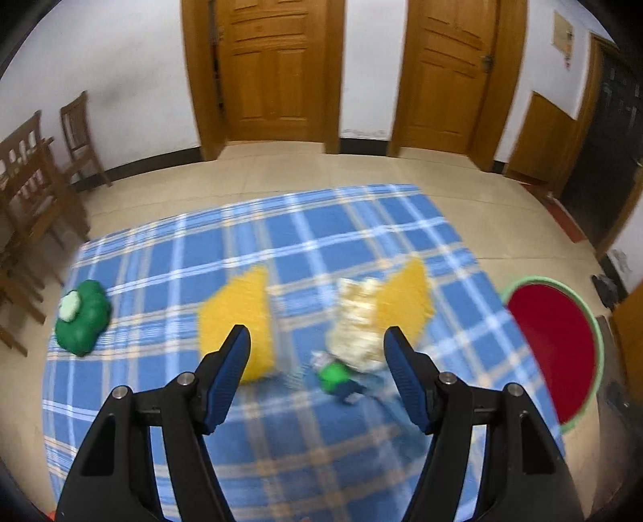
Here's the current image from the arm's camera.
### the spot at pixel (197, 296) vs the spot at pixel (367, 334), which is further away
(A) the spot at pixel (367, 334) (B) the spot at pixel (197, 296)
(B) the spot at pixel (197, 296)

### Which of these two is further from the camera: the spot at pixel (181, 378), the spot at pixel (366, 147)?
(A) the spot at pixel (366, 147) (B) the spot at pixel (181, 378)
(A) the spot at pixel (366, 147)

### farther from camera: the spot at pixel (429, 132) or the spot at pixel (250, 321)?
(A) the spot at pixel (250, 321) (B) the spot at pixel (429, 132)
(B) the spot at pixel (429, 132)

